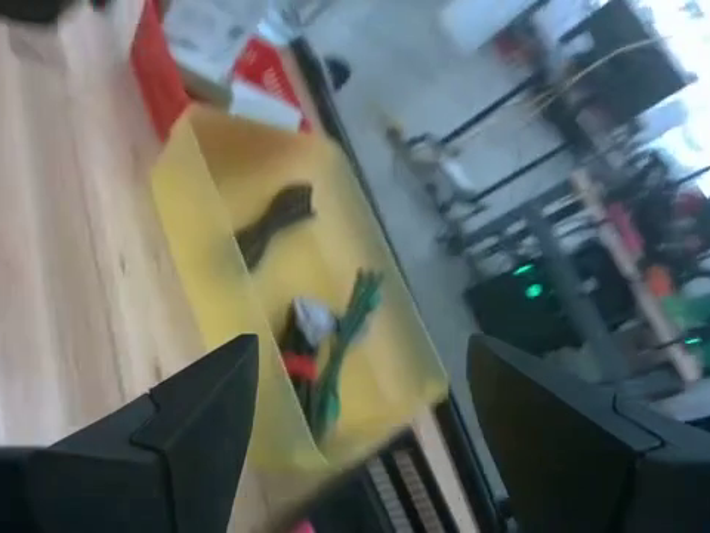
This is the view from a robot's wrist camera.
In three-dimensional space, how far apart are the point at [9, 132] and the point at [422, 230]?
About 273.9 cm.
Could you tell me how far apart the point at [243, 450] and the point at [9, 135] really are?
Roughly 29.5 cm.
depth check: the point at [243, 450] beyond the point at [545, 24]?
no
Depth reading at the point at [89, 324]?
26.8 cm or so.
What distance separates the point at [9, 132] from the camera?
It's 28.2 cm away.
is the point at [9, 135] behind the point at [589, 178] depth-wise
no
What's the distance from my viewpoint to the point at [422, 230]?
Close to 294.7 cm.
